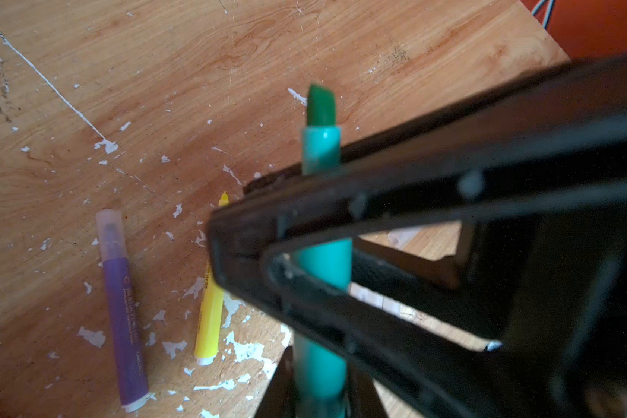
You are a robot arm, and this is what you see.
The fingertips would come level with the yellow marker pen at (212, 304) after a forward move of 8.2 cm.
The planar move that aligns the end effector with the purple marker pen at (132, 384) is 12.4 cm left and 8.6 cm down.
Measured from the camera, the purple marker pen at (132, 384) is 17.1 cm away.
In the photo, the yellow marker pen at (212, 304) is found to the left of the gripper.
